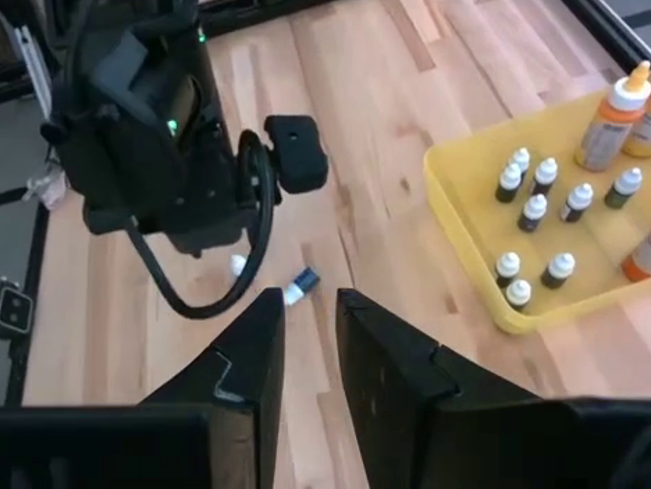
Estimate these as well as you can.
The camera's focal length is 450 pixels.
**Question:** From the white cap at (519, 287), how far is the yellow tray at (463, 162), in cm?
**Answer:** Looks like 14.2 cm.

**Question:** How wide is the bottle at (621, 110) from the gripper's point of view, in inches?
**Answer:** It's about 1.2 in across.

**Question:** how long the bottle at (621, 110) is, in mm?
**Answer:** 111 mm end to end.

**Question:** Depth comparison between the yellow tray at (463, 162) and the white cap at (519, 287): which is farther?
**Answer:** Looks like the yellow tray.

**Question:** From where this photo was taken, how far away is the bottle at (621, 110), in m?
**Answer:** The camera is 0.393 m from the bottle at (621, 110).

